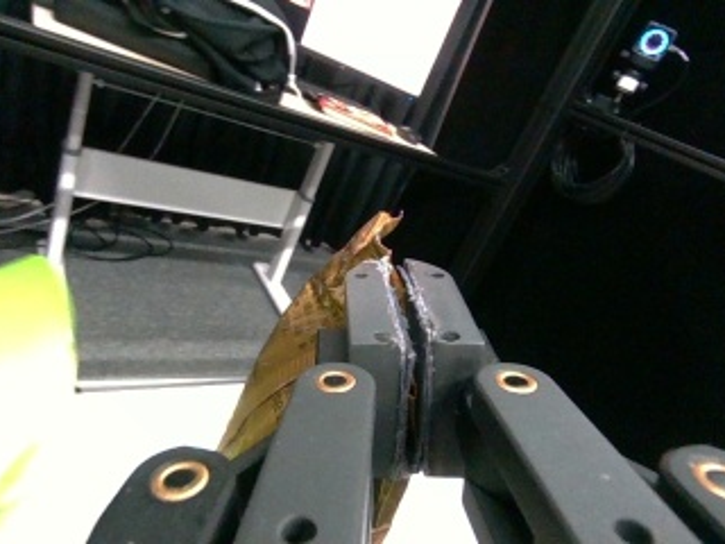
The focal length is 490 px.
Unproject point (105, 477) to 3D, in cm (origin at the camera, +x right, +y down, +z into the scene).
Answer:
(-16.1, 12.8, 30.2)

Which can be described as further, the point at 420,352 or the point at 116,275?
the point at 116,275

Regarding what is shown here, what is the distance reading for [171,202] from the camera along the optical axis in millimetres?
1547

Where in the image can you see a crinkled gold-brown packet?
(309,350)

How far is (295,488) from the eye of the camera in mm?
52

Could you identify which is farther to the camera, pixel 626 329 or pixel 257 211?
pixel 257 211

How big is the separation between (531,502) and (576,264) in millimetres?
1379

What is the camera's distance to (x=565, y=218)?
4.479 ft

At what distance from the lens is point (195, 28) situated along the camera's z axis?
90.3cm

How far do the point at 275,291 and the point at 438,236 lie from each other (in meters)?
0.660

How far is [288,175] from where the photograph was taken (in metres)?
1.808

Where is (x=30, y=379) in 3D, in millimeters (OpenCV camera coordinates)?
(-86, 28, 124)

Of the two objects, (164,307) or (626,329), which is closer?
(626,329)

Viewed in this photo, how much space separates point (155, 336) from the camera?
4.567 ft

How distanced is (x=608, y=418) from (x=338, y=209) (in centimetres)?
143.3

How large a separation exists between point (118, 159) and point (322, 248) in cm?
110.9

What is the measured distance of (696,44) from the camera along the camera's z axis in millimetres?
1166

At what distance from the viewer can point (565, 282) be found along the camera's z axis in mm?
1340
